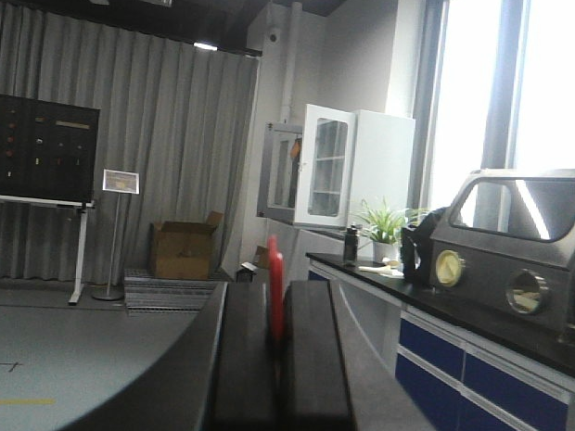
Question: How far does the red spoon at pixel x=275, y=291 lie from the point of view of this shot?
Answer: About 0.1 meters

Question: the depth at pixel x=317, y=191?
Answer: About 2.9 meters

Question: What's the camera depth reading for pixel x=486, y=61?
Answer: About 3.1 meters

